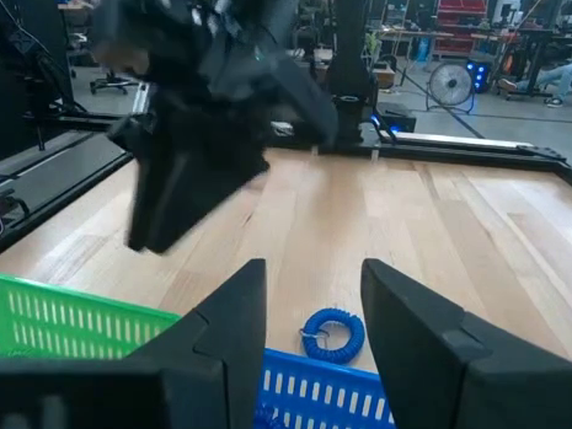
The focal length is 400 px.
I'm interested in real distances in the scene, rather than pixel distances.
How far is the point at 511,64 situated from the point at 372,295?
4.325 metres

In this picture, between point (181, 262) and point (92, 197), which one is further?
point (92, 197)

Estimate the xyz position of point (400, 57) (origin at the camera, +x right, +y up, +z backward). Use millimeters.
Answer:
(1043, 1441, -3684)

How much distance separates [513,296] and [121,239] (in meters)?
0.406

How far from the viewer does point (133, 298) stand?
34.7cm

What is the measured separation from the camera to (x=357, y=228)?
1.606 feet

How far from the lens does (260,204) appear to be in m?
0.530

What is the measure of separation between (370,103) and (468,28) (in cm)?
355.9

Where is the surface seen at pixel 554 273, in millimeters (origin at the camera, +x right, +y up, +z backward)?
(280, -62, -424)

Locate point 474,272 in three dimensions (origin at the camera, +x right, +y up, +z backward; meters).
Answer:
(0.194, -0.060, -0.417)

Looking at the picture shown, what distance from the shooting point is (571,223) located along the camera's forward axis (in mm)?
539

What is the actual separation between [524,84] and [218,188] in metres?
4.310

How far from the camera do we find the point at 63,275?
14.52 inches

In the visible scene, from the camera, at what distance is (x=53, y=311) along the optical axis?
0.830ft

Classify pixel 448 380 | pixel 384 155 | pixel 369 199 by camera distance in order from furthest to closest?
pixel 384 155 > pixel 369 199 > pixel 448 380

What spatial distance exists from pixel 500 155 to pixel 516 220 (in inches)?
9.62

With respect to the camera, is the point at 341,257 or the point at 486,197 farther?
the point at 486,197

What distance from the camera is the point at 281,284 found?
1.237 feet

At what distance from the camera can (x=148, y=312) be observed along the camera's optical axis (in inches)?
9.40

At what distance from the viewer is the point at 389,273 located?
0.307 ft

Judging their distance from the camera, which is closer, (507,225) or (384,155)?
(507,225)

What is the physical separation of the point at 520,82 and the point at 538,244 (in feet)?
12.866

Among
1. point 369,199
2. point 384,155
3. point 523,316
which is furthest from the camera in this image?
point 384,155
